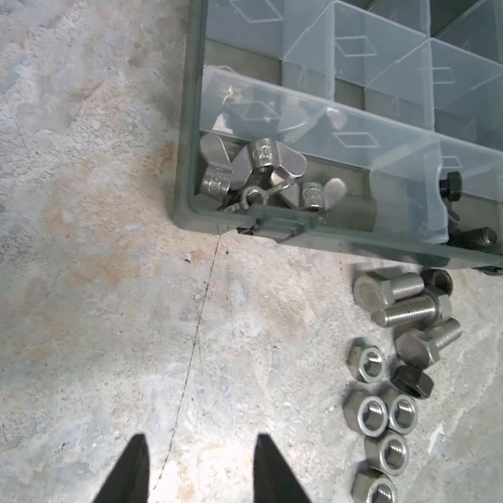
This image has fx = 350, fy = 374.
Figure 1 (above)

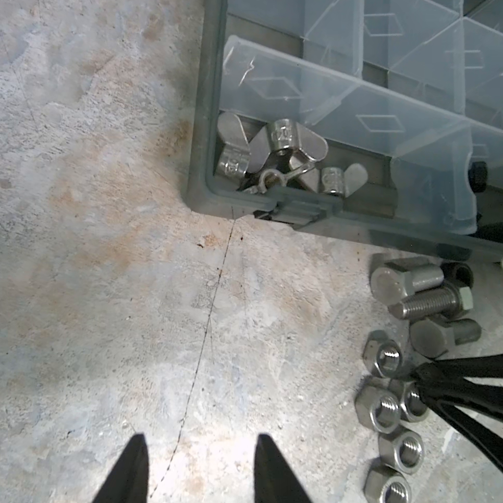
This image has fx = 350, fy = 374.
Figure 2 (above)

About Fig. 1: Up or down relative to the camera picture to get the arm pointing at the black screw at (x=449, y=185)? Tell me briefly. Up, in its own frame.
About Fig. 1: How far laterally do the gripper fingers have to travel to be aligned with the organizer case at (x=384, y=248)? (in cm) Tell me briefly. Something like 11.0 centimeters to the right.
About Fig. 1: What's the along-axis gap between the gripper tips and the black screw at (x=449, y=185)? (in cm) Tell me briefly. Roughly 18.0 centimeters.
